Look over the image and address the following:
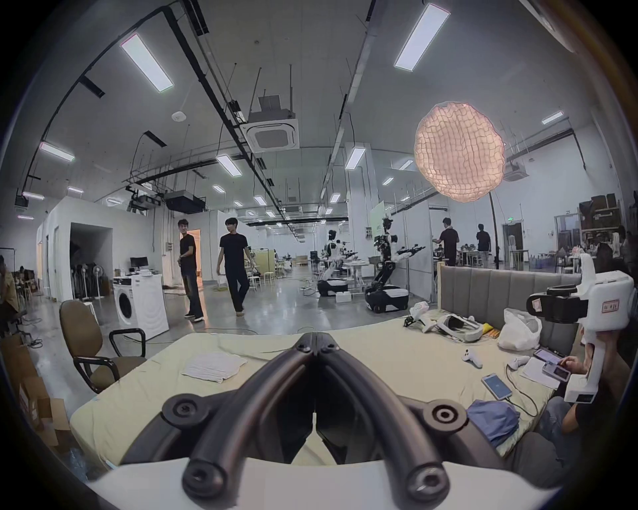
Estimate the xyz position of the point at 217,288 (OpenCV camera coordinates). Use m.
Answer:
(-3.453, 1.123, 5.762)

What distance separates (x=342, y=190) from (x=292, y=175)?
2.514 m

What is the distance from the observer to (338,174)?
7295 mm

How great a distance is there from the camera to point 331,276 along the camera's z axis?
4.824 meters

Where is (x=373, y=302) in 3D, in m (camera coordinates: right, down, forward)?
(0.869, 0.752, 2.857)

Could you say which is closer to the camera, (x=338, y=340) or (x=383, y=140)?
(x=338, y=340)

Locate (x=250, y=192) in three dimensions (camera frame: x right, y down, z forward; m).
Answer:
(-3.085, -2.812, 7.741)

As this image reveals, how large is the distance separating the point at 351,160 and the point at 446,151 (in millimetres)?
3741

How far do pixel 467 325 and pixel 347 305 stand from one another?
8.970 ft

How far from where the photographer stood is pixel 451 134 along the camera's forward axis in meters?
1.023

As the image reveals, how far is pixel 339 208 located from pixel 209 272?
6.189m

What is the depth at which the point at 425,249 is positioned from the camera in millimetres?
2966

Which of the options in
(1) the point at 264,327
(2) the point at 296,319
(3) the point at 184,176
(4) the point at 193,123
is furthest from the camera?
(3) the point at 184,176

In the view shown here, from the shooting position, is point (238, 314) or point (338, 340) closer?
point (338, 340)

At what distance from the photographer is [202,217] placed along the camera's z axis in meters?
6.577

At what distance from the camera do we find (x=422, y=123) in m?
1.162

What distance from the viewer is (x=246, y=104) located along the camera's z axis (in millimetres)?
3795

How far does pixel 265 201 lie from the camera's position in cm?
790.4

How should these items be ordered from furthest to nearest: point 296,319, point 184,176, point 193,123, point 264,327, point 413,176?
point 413,176 > point 184,176 > point 193,123 > point 296,319 > point 264,327

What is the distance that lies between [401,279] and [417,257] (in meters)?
0.883

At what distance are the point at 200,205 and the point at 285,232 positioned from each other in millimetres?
3754

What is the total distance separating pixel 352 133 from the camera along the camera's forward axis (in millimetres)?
5665

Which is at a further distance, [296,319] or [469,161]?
[296,319]
